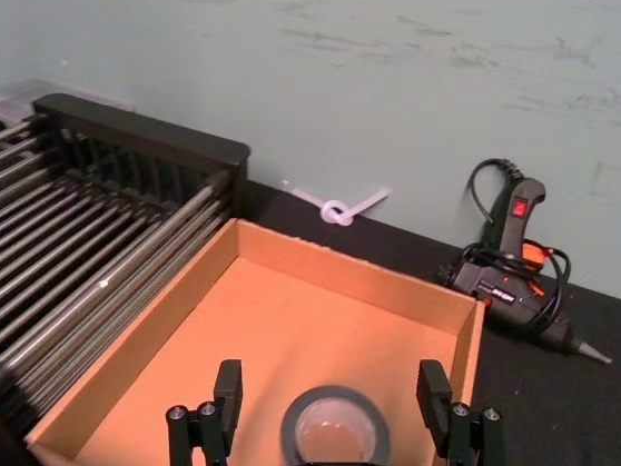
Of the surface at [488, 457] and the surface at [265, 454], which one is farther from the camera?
surface at [265, 454]
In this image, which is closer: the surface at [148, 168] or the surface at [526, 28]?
surface at [526, 28]
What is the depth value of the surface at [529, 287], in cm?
32
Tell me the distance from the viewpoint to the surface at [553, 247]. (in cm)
33
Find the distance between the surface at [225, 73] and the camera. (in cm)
41
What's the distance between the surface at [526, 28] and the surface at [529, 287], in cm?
18
